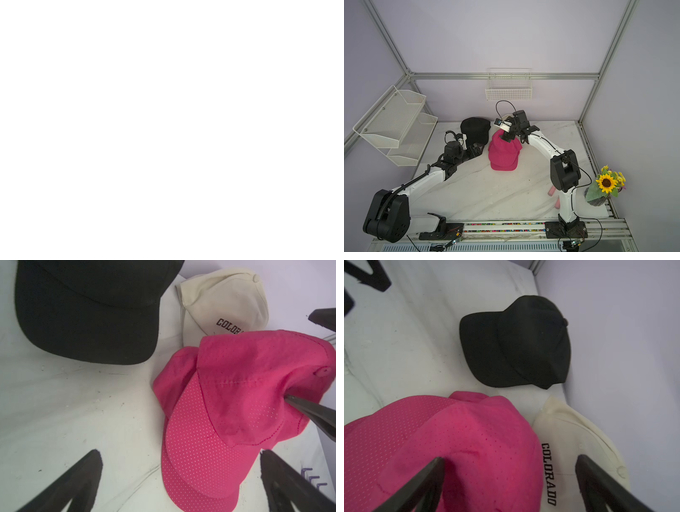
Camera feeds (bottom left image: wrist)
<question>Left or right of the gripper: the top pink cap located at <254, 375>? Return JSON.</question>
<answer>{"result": "right"}</answer>
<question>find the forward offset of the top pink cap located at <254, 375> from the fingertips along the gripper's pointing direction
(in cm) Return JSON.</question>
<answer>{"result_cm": 9}</answer>
